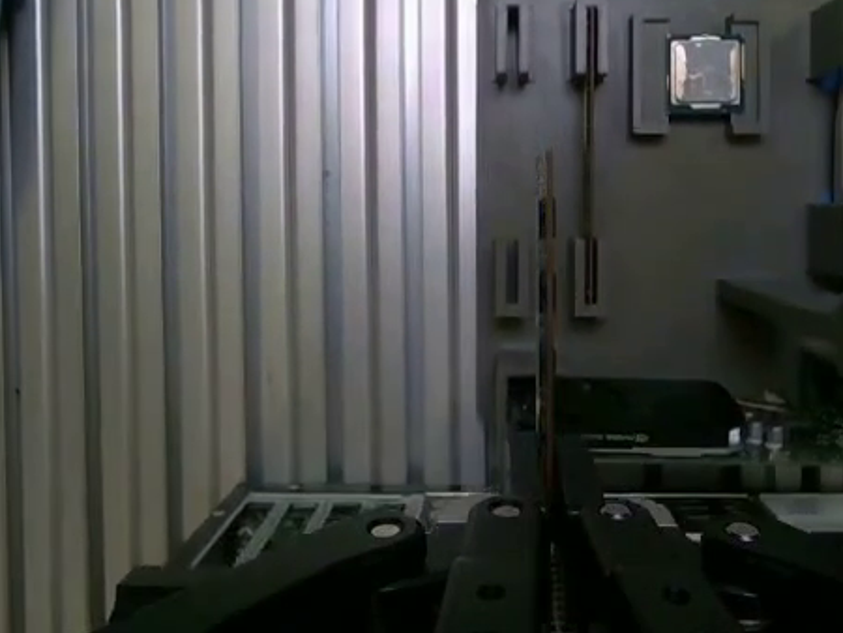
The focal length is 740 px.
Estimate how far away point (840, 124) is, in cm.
34.3
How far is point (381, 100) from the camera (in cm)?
36.0
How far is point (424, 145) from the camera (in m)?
0.361
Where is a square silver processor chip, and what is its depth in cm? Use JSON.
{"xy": [705, 83], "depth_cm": 34.2}
